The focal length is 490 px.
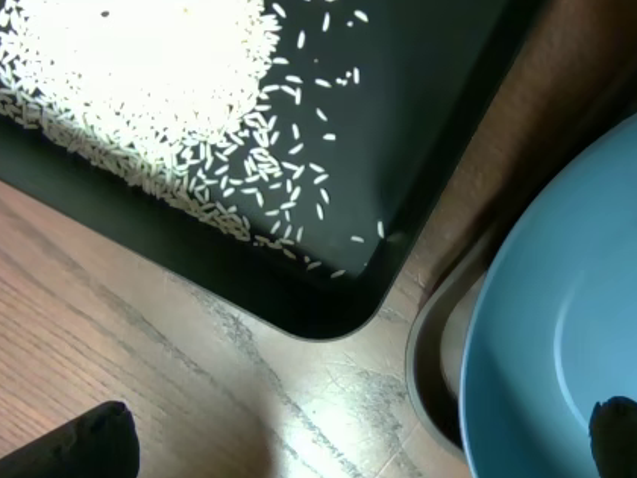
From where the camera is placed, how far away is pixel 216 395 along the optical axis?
0.759ft

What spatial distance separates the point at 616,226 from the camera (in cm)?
18.2

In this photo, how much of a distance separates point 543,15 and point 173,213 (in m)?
0.165

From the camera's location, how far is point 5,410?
0.256 m

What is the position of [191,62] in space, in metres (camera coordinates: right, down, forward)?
(-0.050, -0.070, 0.203)

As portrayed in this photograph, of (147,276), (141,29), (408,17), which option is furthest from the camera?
(147,276)

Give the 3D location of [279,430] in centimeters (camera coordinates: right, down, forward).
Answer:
(-1.8, 8.9, 22.7)

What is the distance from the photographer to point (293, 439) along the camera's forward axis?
0.227 meters

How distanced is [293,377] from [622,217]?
152 mm

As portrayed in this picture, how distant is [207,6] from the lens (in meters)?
0.199

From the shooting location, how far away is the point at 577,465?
0.640 feet

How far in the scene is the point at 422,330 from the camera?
0.655 feet

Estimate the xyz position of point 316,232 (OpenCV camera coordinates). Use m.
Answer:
(0.000, -0.002, 0.206)

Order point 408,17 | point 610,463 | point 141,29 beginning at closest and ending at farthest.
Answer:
point 610,463 → point 408,17 → point 141,29

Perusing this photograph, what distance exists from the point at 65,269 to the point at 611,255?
0.779ft

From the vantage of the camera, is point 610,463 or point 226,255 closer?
point 610,463

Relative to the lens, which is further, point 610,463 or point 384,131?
point 384,131

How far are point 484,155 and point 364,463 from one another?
0.479 feet

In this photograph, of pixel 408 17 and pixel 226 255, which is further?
pixel 226 255

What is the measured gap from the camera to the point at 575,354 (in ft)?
0.634

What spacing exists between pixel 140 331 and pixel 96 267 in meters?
0.035

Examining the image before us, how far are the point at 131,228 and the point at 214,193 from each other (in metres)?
0.036

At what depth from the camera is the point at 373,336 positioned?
210mm
